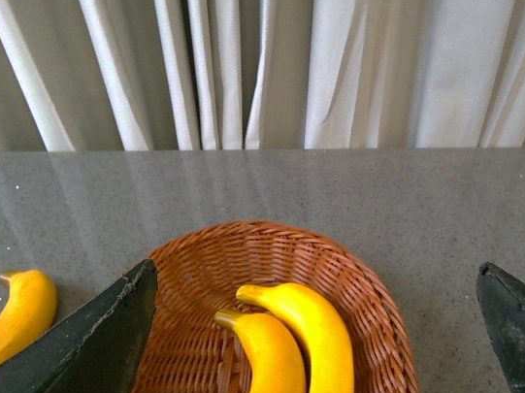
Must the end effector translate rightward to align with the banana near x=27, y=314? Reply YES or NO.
NO
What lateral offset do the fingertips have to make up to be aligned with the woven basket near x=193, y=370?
left: 8.2 cm
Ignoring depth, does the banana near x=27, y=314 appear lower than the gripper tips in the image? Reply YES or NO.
YES
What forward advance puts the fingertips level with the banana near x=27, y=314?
around 15.8 cm
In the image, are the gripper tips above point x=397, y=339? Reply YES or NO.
YES
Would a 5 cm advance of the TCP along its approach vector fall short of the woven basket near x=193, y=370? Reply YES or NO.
YES
